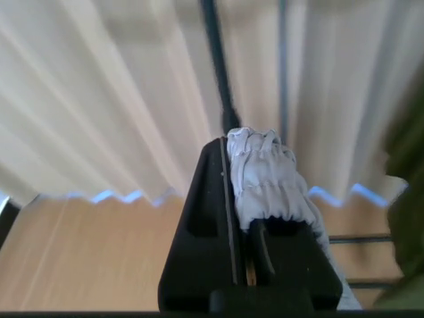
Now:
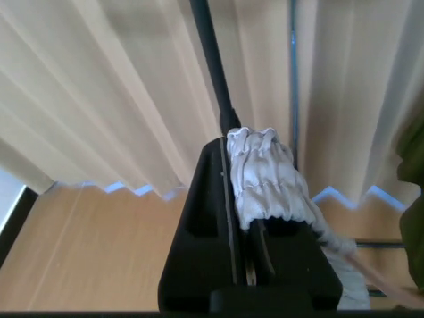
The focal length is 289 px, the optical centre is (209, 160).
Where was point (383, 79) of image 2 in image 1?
[364, 81]
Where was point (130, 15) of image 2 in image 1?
[126, 23]
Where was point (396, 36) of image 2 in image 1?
[376, 41]
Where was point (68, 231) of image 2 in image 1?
[55, 242]
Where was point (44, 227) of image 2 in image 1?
[29, 239]
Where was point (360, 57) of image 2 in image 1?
[343, 61]
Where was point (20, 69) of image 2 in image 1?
[11, 76]
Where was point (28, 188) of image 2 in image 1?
[9, 201]
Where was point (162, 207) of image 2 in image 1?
[151, 213]
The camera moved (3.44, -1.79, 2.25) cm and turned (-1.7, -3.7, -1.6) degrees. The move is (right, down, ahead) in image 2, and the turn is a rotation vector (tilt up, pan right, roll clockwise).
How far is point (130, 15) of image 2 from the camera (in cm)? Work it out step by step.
Same point in image 1: (126, 23)
Lens distortion: small
Without the rotation = (126, 23) rotated by (1.7, 3.7, 1.6) degrees = (149, 13)
Disparity in x = 149 - 130 = 19 px
Pixels from centre = 149 - 209 = -60 px
Depth = (focal length × move right - pixels from centre × move ahead) / disparity = (289 × 3.44 - (-60) × 2.25) / 19 = (994.16 - (-135)) / 19 = 1129.16 / 19 = 59.4 cm
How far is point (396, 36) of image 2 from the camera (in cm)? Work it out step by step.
Same point in image 1: (376, 41)
Lens distortion: too large to triangulate
Estimated depth ≈ 48.3 cm
